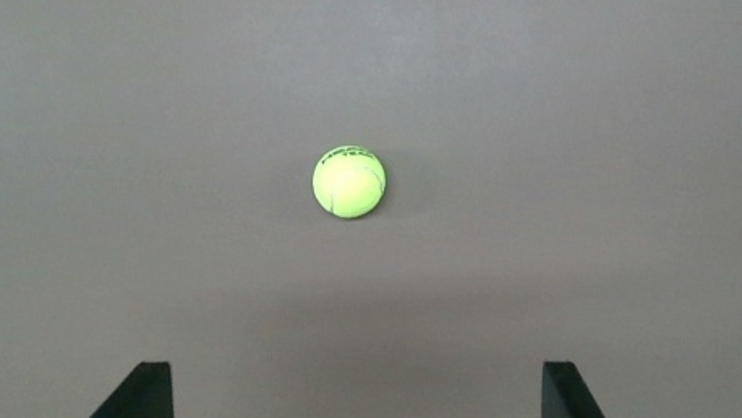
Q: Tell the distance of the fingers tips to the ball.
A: 398 mm.
